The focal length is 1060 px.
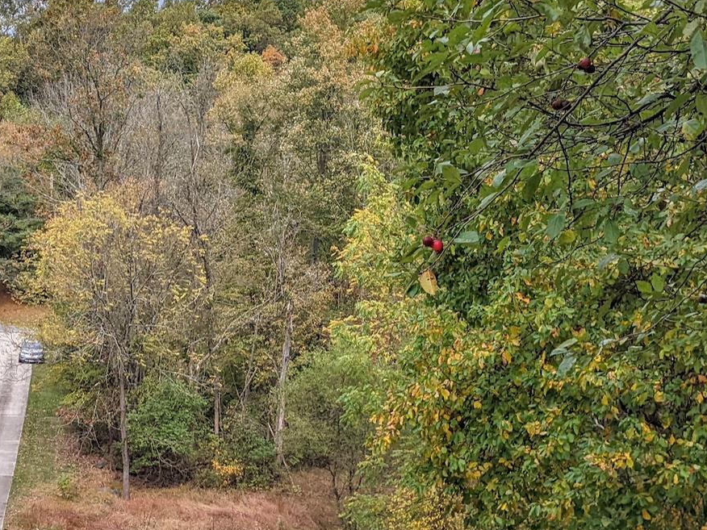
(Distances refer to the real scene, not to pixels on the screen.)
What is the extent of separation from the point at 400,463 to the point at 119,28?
2236 centimetres

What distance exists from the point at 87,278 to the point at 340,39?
1270 centimetres

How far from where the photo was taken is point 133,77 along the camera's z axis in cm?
3919

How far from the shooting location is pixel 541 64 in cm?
437

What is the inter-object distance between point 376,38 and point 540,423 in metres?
5.97

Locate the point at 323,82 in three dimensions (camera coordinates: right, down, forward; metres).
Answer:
(-0.95, -5.69, 33.26)

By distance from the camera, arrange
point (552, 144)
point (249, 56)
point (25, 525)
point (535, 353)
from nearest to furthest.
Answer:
point (552, 144) < point (535, 353) < point (25, 525) < point (249, 56)

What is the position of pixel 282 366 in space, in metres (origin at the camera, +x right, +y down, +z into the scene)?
(-2.16, 3.11, 32.28)

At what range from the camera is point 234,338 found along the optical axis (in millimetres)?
33893

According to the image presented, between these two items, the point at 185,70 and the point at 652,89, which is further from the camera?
the point at 185,70

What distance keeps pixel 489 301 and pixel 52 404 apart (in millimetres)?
30687

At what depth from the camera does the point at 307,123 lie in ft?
109

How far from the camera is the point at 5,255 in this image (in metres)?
48.7

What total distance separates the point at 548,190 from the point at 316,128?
29.6m

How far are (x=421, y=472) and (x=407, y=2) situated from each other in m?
6.66

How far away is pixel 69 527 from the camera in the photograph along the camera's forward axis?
26.6 m

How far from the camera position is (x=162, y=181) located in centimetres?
3457

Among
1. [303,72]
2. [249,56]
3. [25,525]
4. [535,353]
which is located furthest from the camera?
[249,56]

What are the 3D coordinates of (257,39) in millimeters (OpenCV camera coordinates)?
(-6409, -15111, 71355)

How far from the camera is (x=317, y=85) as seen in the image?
3338 centimetres

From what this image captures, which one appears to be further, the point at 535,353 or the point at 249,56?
the point at 249,56

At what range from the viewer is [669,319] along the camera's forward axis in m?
5.19

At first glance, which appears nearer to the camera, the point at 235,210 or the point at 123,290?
the point at 123,290
